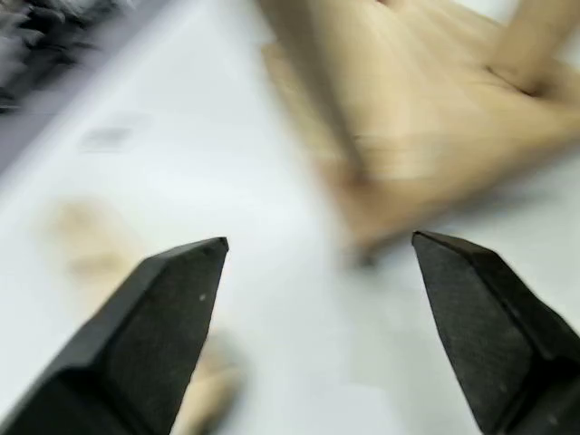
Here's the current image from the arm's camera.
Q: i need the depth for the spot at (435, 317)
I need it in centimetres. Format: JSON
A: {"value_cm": 8.5}
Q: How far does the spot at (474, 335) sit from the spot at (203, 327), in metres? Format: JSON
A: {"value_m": 0.072}
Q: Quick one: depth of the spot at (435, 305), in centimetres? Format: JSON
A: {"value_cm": 8.5}
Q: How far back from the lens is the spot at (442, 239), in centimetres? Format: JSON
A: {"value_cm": 8.3}
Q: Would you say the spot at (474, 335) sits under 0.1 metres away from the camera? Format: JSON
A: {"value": true}
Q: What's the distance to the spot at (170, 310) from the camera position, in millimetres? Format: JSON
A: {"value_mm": 65}
